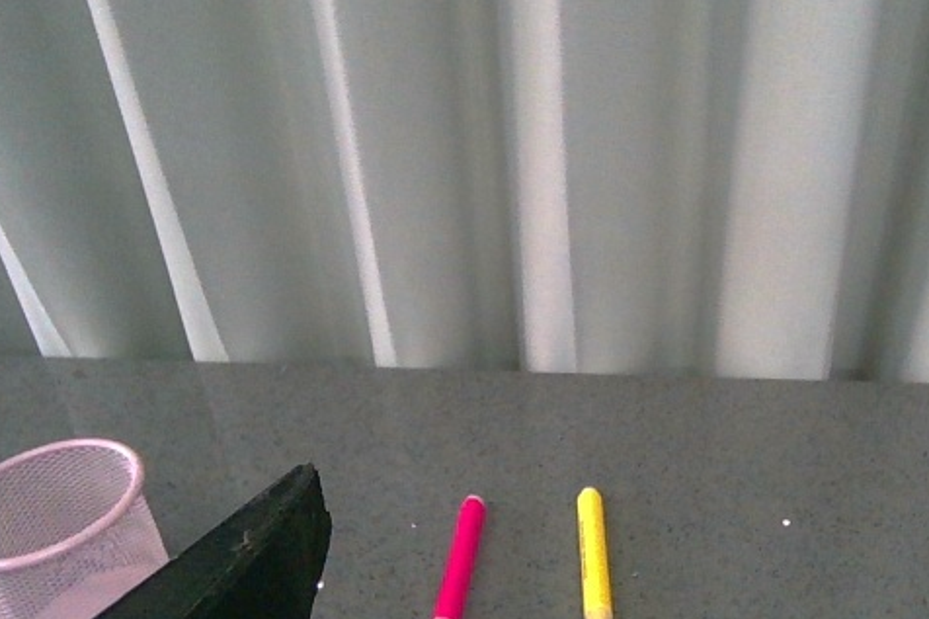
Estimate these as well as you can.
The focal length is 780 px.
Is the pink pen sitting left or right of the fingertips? left
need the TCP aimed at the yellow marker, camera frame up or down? down
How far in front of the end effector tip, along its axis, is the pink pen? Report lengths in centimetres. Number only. 21.4
